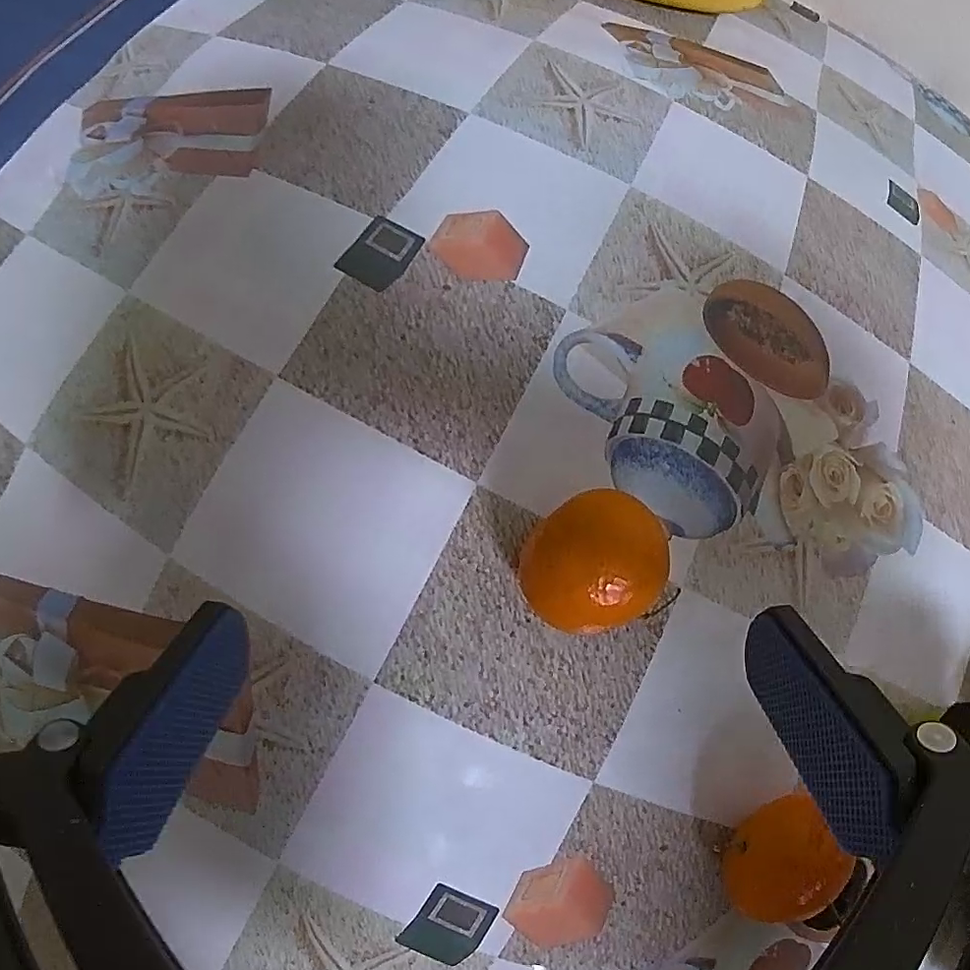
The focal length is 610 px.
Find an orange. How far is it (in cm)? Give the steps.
Position in the image: (594, 565)
Edge pixels: (535, 612), (655, 517)
Size in the image = sqrt((655 - 535)**2 + (612 - 517)**2) = 153 px
True size ~ 3.6 cm
Depth = focal length * true size / size in the image = 610 * 3.6 / 153 = 14.4 cm
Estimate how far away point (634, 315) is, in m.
0.19
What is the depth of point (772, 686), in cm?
9.6
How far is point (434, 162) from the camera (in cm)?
20.1
